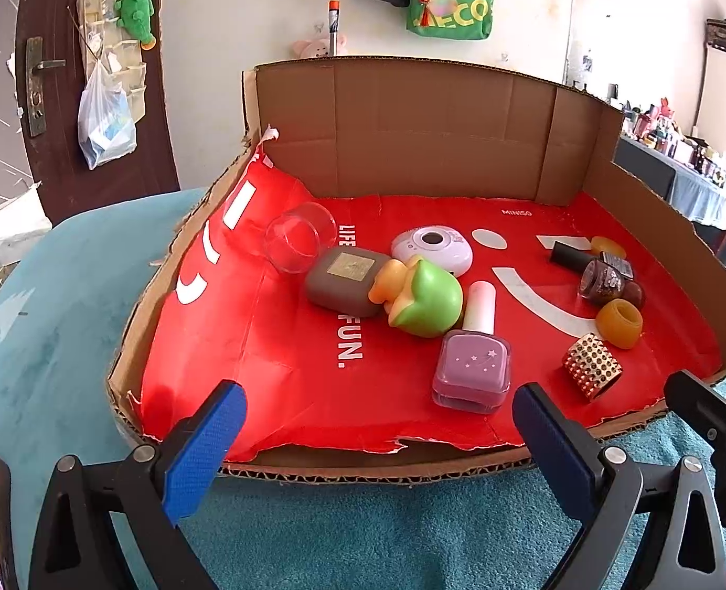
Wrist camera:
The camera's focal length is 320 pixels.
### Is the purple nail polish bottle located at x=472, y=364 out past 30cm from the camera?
No.

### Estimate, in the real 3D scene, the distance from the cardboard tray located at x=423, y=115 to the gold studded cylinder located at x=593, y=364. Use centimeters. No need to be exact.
Roughly 24cm.

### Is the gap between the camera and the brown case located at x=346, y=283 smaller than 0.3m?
Yes.

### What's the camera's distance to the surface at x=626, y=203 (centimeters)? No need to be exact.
Roughly 23cm.

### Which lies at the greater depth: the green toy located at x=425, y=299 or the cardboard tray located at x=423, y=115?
The cardboard tray.

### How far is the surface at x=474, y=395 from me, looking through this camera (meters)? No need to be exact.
Roughly 0.13m.

